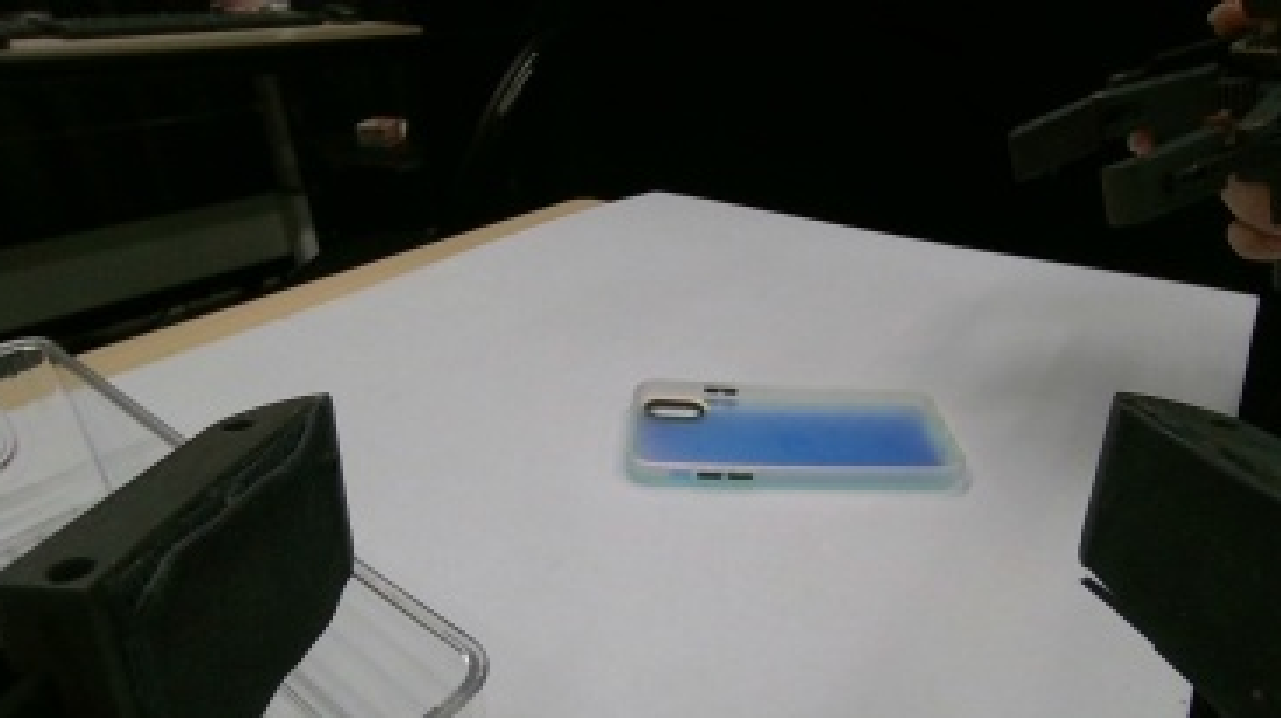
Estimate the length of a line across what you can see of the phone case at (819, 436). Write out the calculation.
Physical size ≈ 14.9 cm
Endpoints: (635, 430), (953, 441)
Apparent size = √((953 - 635)² + (441 - 430)²) = 318 px
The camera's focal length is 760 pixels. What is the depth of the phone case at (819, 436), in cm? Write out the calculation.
Depth = focal length · physical size / apparent size = 760 · 14.9 / 318 = 35.6 cm
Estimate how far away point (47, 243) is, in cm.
139.6
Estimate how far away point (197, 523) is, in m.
0.06
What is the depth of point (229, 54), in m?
1.05
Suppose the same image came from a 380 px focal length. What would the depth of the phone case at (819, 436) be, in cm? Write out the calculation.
Depth = focal length · physical size / apparent size = 380 · 14.9 / 318 = 17.8 cm
